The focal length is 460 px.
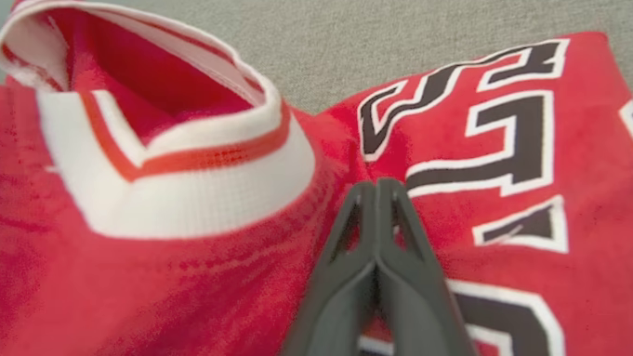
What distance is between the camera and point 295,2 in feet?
0.831

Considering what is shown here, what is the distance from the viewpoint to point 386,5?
21.0 cm

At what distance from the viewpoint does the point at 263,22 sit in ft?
0.833

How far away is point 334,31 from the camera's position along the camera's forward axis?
8.52 inches

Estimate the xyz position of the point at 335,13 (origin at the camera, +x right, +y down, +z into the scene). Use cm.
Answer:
(0.9, -8.3, 22.6)

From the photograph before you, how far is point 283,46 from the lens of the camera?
0.228 meters

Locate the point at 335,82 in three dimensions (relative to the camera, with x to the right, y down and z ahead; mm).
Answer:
(8, -41, 193)

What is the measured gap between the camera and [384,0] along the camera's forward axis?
21.3cm

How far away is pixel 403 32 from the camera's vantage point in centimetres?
19.2

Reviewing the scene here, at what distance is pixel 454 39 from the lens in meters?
0.174

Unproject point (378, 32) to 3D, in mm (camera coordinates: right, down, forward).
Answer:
(28, -65, 200)

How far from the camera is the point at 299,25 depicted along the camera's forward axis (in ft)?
0.769
